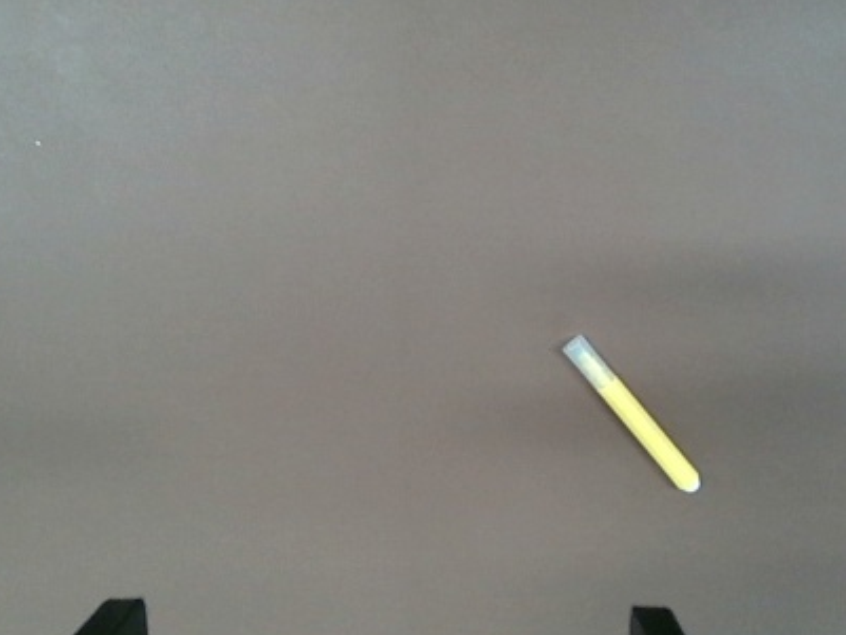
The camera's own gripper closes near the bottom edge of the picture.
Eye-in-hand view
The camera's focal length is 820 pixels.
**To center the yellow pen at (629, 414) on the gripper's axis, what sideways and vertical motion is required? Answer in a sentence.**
The gripper should go 5.2 inches to the right and 1.7 inches down.

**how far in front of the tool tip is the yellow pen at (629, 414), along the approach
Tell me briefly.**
Around 14.4 inches forward.

